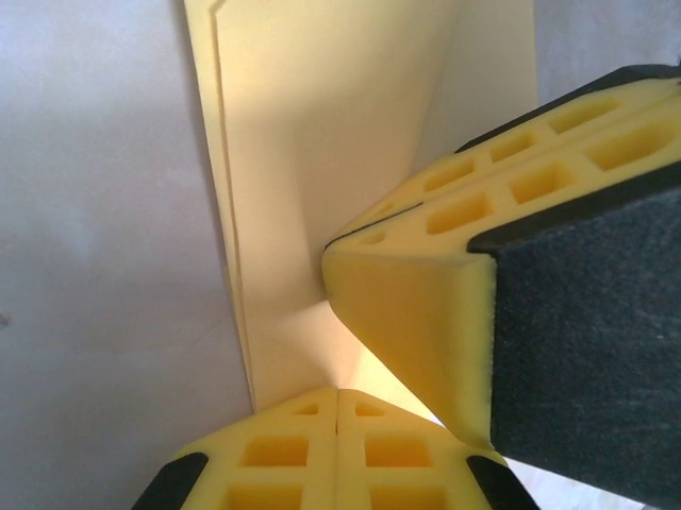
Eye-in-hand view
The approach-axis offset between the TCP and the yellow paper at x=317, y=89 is 1.6 centimetres.
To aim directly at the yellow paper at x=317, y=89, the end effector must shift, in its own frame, up.
